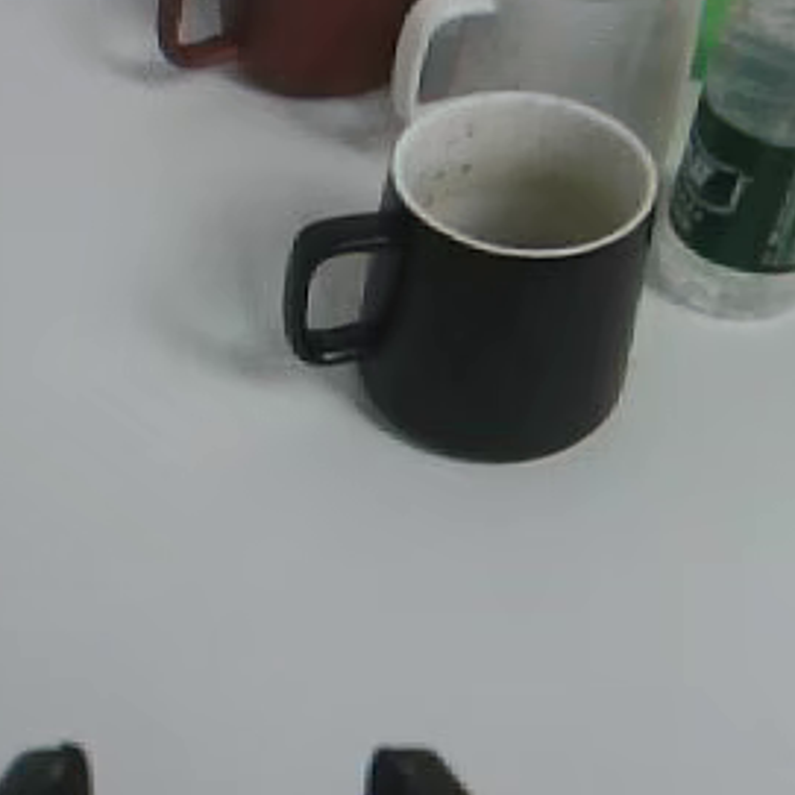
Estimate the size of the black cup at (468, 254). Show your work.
True size: about 11.8 cm
Endpoints: (431, 450), (500, 93)
Size in the image = sqrt((500 - 431)^2 + (450 - 93)^2) = 364 px
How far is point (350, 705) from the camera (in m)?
0.414
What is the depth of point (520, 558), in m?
0.450
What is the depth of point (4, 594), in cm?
44.3
